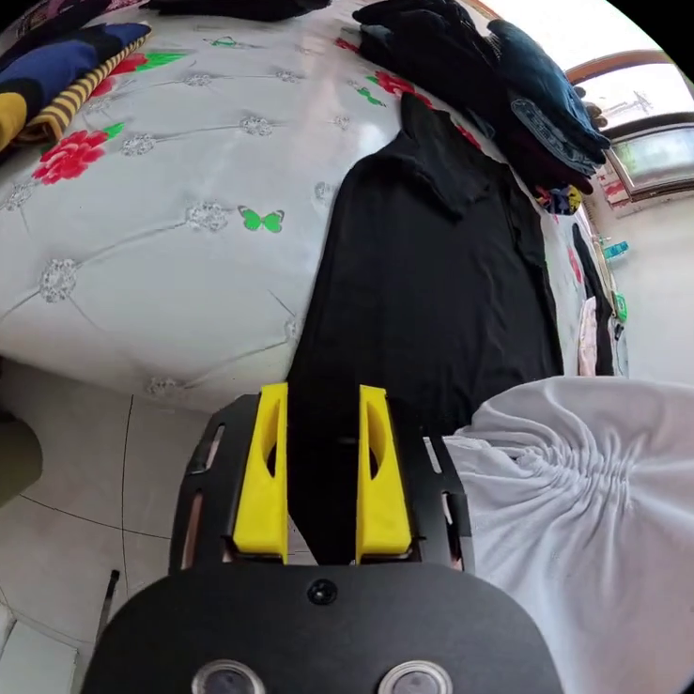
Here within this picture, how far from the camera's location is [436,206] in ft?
0.916

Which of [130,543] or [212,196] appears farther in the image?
[130,543]

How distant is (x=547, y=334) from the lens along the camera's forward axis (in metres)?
0.390

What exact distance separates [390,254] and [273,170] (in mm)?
123

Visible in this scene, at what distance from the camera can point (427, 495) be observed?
0.227ft

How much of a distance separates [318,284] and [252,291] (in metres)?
0.048

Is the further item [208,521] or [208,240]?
[208,240]

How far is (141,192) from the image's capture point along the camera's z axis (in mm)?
139

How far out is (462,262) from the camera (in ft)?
0.926

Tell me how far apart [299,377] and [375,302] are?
8.7 cm

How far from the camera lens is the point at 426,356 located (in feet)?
0.747

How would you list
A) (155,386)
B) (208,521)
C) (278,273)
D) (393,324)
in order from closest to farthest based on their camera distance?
(208,521) → (155,386) → (278,273) → (393,324)

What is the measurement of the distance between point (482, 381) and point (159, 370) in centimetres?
29.1

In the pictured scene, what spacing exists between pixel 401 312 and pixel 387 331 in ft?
0.082

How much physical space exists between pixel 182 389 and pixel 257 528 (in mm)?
126

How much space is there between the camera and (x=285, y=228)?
0.617ft

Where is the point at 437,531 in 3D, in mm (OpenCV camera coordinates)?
(26, 49, 58)

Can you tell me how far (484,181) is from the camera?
1.164 ft

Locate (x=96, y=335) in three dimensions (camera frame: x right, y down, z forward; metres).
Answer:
(-0.152, -0.014, 0.116)

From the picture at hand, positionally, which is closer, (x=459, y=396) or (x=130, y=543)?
(x=459, y=396)

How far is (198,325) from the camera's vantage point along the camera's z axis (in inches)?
5.80

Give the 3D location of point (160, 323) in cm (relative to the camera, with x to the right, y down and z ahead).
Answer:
(-11.2, -1.8, 13.6)

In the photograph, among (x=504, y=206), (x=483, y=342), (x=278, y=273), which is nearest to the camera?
(x=278, y=273)
